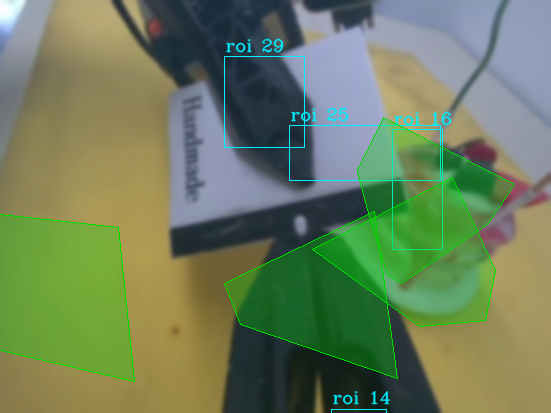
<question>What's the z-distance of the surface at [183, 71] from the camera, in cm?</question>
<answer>It's about 15.3 centimeters away.</answer>
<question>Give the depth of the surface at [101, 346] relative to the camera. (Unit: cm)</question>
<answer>About 15.4 centimeters.</answer>
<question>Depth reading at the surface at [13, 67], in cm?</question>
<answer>About 25.3 centimeters.</answer>
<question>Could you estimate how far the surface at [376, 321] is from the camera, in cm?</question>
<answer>The surface at [376, 321] sits about 6.2 centimeters away.</answer>
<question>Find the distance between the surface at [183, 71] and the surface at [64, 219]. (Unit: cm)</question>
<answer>Close to 11.0 centimeters.</answer>
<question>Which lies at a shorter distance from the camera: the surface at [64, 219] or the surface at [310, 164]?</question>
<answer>The surface at [310, 164], it seems.</answer>
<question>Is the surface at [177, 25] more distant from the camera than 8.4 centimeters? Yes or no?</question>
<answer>Yes.</answer>
